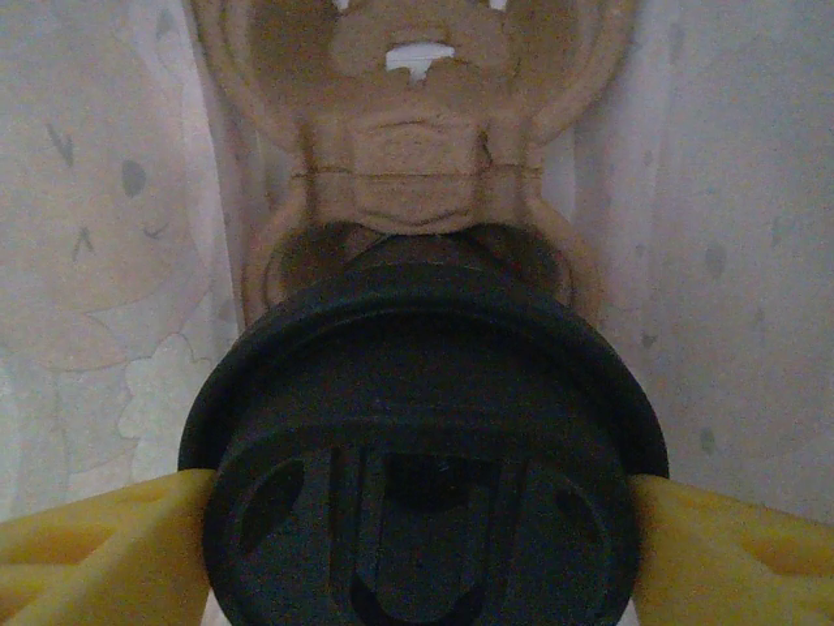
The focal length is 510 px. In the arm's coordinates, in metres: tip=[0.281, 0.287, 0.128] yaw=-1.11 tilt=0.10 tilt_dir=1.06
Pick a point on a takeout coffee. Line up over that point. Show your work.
Takeout coffee: pixel (392, 445)
Spot straight below the gripper: (421, 496)
Error right in the picture: about -0.004 m
Error up in the picture: about 0.024 m
Picture right, in the arm's axes = (cos(yaw), sin(yaw)) = (cos(-1.11), sin(-1.11)) = (0.445, -0.896)
Picture up, in the arm's axes = (-sin(yaw), cos(yaw)) = (0.896, 0.445)
Move = error right * picture right + error up * picture up = -0.004 * (0.445, -0.896) + 0.024 * (0.896, 0.445) = (0.020, 0.014) m
Target = tip + move = (0.281, 0.287) + (0.020, 0.014) = (0.301, 0.301) m
Distance to move = sqrt(0.020^2 + 0.014^2) = 0.024 m
Lined up before moving (within 0.02 m)? 0.024 >= 0.02, so no
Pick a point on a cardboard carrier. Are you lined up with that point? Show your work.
Cardboard carrier: pixel (411, 171)
Spot straight below the gripper: (421, 496)
Error right in the picture: about -0.007 m
Error up in the picture: about 0.051 m
Picture right, in the arm's axes = (cos(yaw), sin(yaw)) = (cos(-1.11), sin(-1.11)) = (0.445, -0.896)
Picture up, in the arm's axes = (-sin(yaw), cos(yaw)) = (0.896, 0.445)
Move = error right * picture right + error up * picture up = -0.007 * (0.445, -0.896) + 0.051 * (0.896, 0.445) = (0.043, 0.029) m
Target = tip + move = (0.281, 0.287) + (0.043, 0.029) = (0.324, 0.316) m
Distance to move = sqrt(0.043^2 + 0.029^2) = 0.052 m
Lined up (within 0.02 m)? 0.052 >= 0.02, so no
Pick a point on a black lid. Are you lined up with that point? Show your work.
Black lid: pixel (417, 378)
Spot straight below the gripper: (421, 496)
Error right in the picture: about -0.001 m
Error up in the picture: about 0.030 m
Picture right, in the arm's axes = (cos(yaw), sin(yaw)) = (cos(-1.11), sin(-1.11)) = (0.445, -0.896)
Picture up, in the arm's axes = (-sin(yaw), cos(yaw)) = (0.896, 0.445)
Move = error right * picture right + error up * picture up = -0.001 * (0.445, -0.896) + 0.030 * (0.896, 0.445) = (0.026, 0.014) m
Target = tip + move = (0.281, 0.287) + (0.026, 0.014) = (0.307, 0.301) m
Distance to move = sqrt(0.026^2 + 0.014^2) = 0.030 m
Lined up (within 0.02 m)? 0.030 >= 0.02, so no
